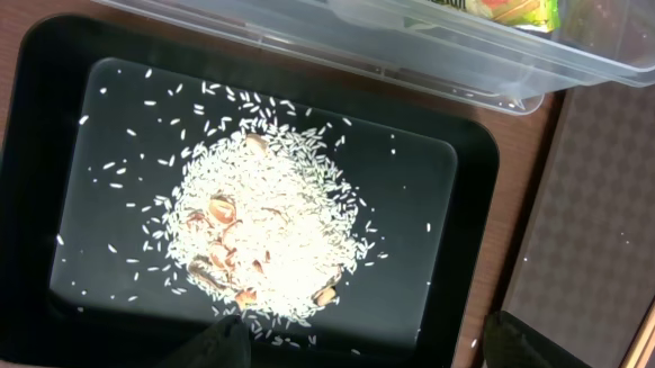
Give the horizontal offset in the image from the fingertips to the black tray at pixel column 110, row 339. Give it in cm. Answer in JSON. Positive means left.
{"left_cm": 16.0}
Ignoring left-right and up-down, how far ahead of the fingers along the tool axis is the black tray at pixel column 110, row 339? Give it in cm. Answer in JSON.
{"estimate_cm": 9.8}
